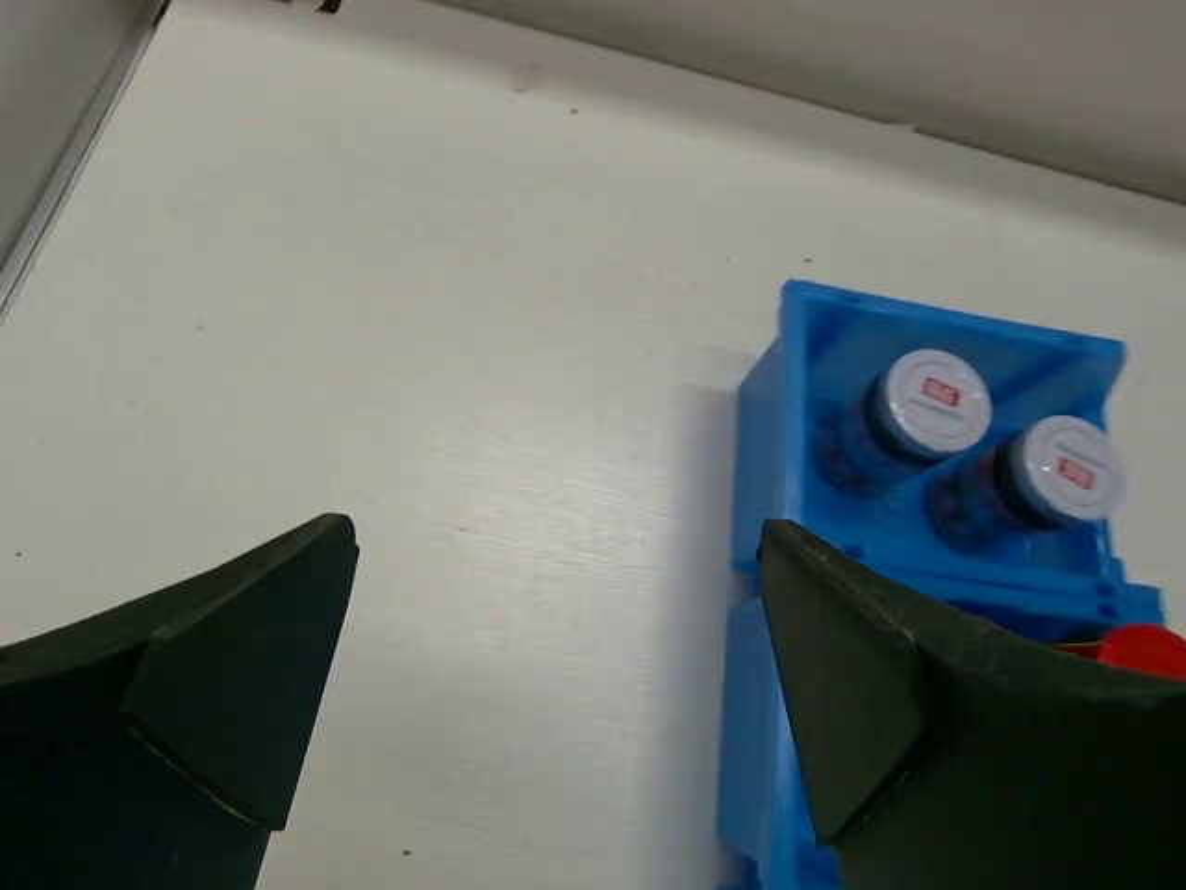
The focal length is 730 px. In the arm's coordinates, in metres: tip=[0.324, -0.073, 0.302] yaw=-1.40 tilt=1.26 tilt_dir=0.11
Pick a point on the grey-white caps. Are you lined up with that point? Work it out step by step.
Grey-white caps: at (931, 390)
Spot straight below the gripper: (482, 659)
Gap right in the image ≈ 0.235 m
Gap up in the image ≈ 0.138 m
Image right, in the arm's axes = (cos(yaw), sin(yaw)) = (cos(-1.40), sin(-1.40)) = (0.170, -0.985)
Image up, in the arm's axes = (-sin(yaw), cos(yaw)) = (0.985, 0.170)
Move = gap right * image right + gap up * image up = 0.235 * (0.170, -0.985) + 0.138 * (0.985, 0.170) = (0.176, -0.208) m
New position = tip + move = (0.324, -0.073) + (0.176, -0.208) = (0.500, -0.281) m
Distance to move = sqrt(0.176^2 + (-0.208)^2) = 0.272 m
Lined up (within 0.02 m)? 0.272 >= 0.02, so no
